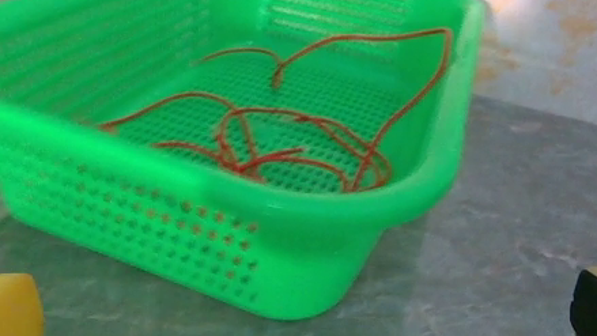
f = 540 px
> Measure the gap from the fingertips to the green basket at (182, 215). Answer in centimetres.
roughly 13.6 centimeters
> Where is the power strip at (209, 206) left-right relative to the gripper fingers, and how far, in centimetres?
I don't see a power strip.
